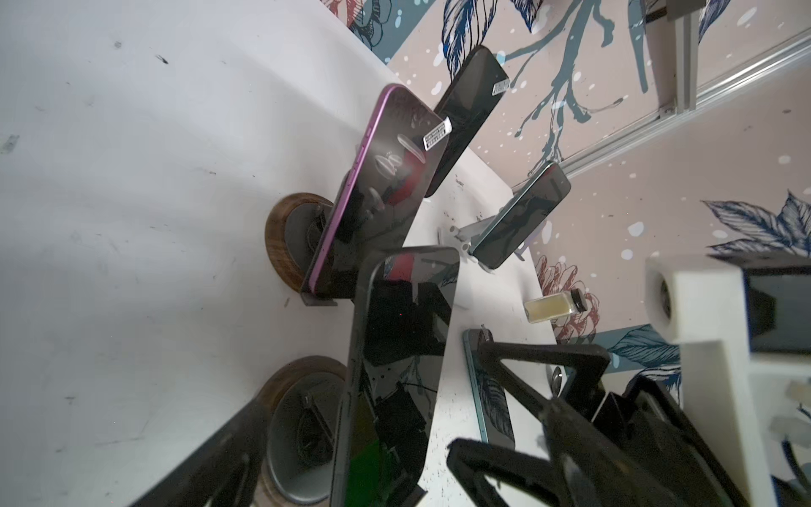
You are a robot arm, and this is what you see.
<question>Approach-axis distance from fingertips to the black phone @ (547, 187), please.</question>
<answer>That'd be 285 mm.</answer>
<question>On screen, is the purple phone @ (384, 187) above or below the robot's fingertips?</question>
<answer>The purple phone @ (384, 187) appears above the robot's fingertips in the picture.</answer>
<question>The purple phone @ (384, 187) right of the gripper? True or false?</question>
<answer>False</answer>
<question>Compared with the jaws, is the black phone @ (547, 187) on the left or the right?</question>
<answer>Right, judging by the image.</answer>
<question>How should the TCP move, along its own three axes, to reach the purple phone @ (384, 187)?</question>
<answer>Shift 13 mm to the left, 33 mm up and 135 mm forward.</answer>
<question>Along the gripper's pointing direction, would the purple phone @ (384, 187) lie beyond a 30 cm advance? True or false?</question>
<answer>False</answer>
